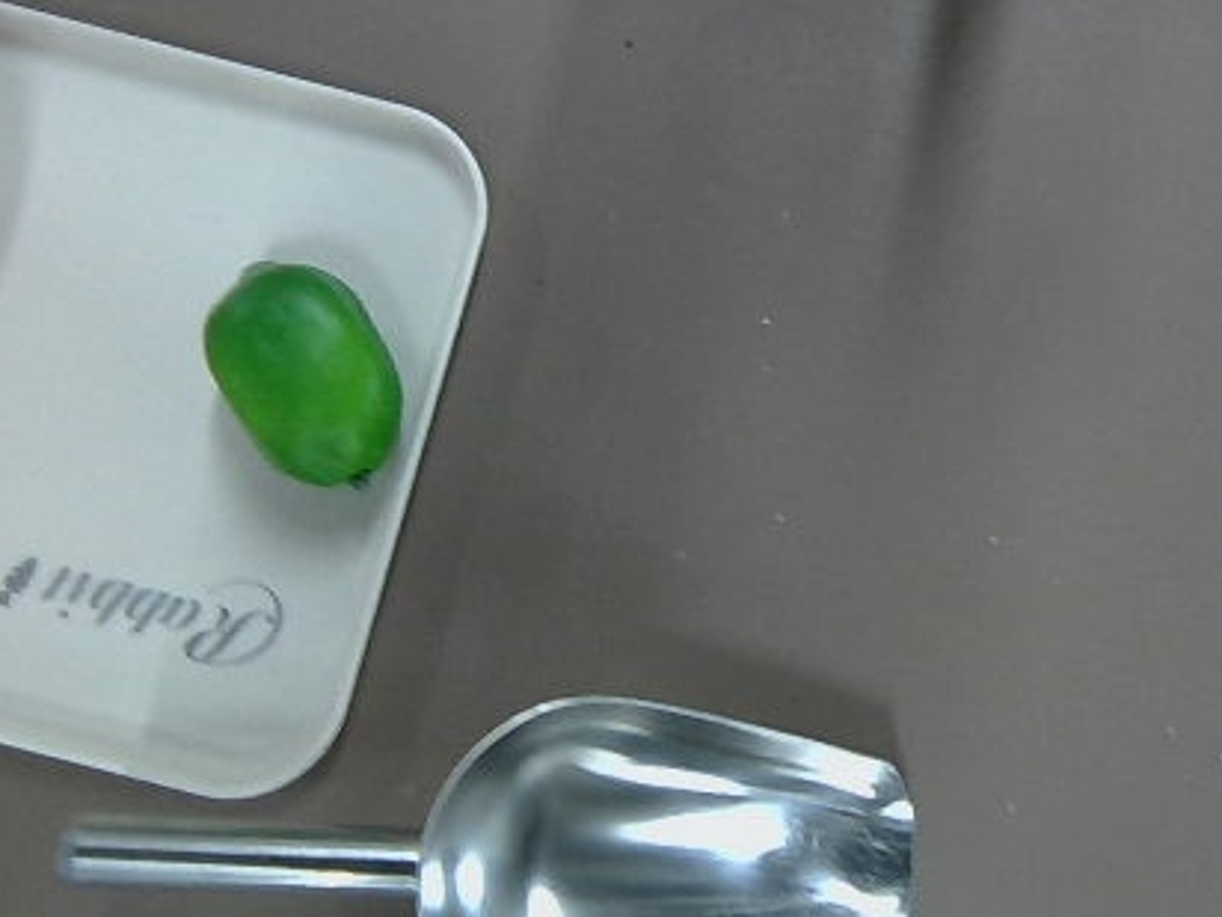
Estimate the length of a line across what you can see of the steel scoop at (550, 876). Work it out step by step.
Actual span: about 24.0 cm
Edges: (66, 876), (909, 876)
Span in the image = 909 - 66 = 843 px
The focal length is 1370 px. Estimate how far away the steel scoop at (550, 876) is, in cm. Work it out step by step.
Depth = focal length * actual span / span in the image = 1370 * 24.0 / 843 = 39.0 cm
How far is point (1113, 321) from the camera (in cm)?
45.5
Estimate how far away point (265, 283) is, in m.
0.403
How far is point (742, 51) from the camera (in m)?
0.462
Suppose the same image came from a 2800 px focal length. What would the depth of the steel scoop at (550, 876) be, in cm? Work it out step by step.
Depth = focal length * actual span / span in the image = 2800 * 24.0 / 843 = 79.7 cm
